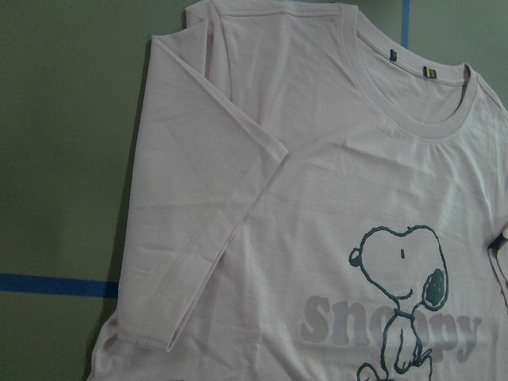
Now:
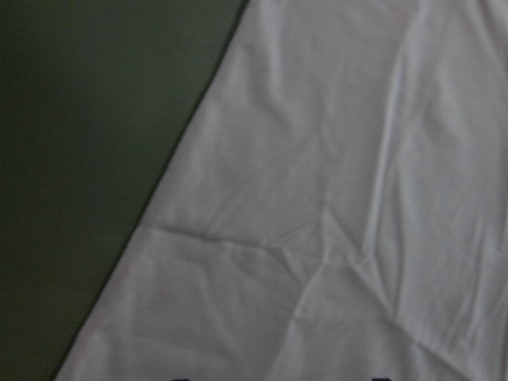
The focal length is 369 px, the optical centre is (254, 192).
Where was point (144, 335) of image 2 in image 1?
out of view
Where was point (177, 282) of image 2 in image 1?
out of view
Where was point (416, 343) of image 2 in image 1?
out of view
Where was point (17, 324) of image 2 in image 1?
out of view
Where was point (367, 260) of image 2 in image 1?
out of view
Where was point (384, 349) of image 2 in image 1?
out of view
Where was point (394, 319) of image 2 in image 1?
out of view
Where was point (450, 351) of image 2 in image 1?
out of view
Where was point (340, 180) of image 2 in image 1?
out of view
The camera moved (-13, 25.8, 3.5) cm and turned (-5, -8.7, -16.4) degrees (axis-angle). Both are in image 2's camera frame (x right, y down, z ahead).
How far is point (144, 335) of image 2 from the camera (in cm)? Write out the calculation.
Same point in image 1: out of view, so can't triangulate
Estimated depth ≈ 19.5 cm
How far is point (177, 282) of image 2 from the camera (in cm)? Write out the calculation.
Same point in image 1: out of view, so can't triangulate
Estimated depth ≈ 19.9 cm
